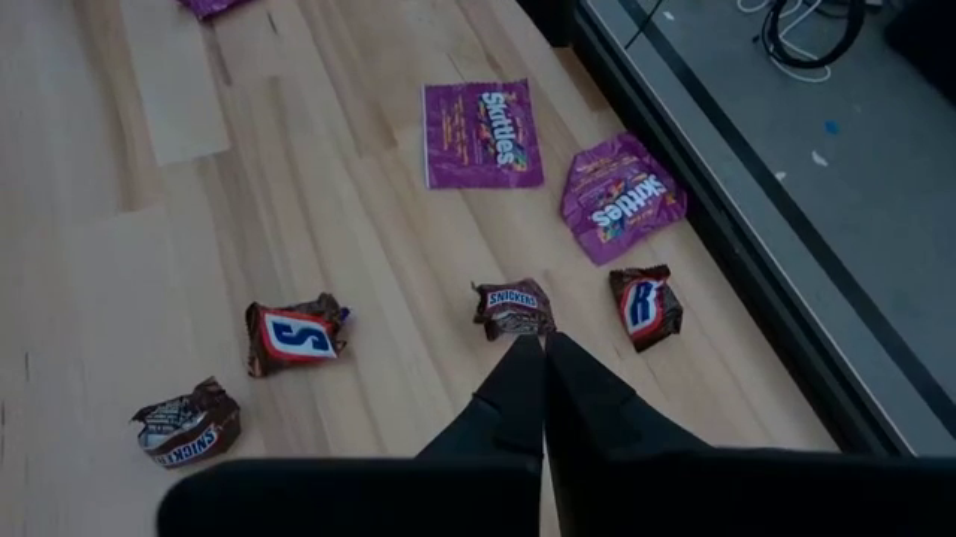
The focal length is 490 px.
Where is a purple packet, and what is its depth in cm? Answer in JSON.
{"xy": [622, 200], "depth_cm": 30.0}
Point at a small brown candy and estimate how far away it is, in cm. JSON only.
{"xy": [293, 333], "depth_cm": 23.3}
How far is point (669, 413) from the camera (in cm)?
25.9
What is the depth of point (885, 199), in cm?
151.5
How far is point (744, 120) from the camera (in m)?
1.60
